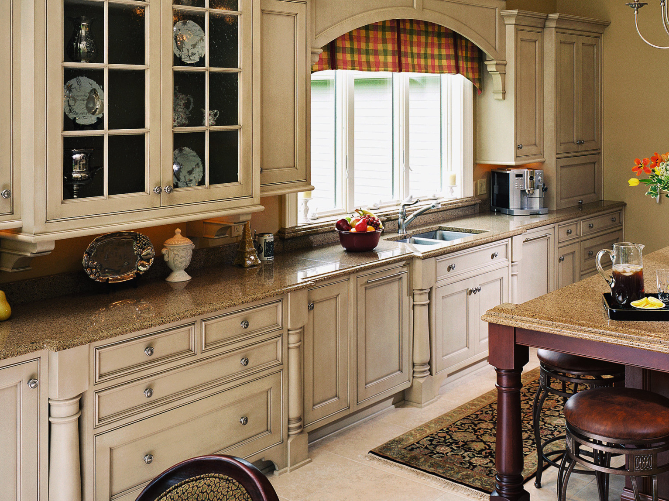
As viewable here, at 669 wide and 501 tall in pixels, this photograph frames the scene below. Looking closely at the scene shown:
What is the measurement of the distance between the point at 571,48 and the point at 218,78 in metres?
3.36

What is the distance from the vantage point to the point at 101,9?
2968 millimetres

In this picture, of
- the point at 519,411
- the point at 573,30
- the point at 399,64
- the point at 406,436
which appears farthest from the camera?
the point at 573,30

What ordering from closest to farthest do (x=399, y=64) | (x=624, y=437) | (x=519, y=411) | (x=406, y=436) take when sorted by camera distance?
(x=624, y=437), (x=519, y=411), (x=406, y=436), (x=399, y=64)

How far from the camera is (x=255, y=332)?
3424 millimetres

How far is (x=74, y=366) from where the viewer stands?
279 cm

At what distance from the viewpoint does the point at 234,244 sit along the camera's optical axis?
4.03m

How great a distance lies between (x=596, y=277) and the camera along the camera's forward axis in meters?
3.48

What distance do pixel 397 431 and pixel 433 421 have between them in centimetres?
22

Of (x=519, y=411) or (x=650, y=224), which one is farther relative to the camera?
(x=650, y=224)

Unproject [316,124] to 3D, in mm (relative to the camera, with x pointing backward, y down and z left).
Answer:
(-4547, -696, 98)

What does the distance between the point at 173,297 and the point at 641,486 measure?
6.36ft

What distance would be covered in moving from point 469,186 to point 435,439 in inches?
87.6

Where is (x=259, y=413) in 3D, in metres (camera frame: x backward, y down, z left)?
(-3.50, 0.68, 0.31)

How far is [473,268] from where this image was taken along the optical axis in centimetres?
470

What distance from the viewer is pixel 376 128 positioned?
4996 mm

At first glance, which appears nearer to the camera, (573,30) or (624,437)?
(624,437)

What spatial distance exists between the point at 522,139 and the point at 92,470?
3678 millimetres

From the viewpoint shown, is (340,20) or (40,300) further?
(340,20)

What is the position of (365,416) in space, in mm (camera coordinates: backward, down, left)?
(-4236, 843, -162)

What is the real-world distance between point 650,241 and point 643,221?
0.55ft

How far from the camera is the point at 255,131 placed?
11.6 feet

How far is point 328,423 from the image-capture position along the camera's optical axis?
3.91m
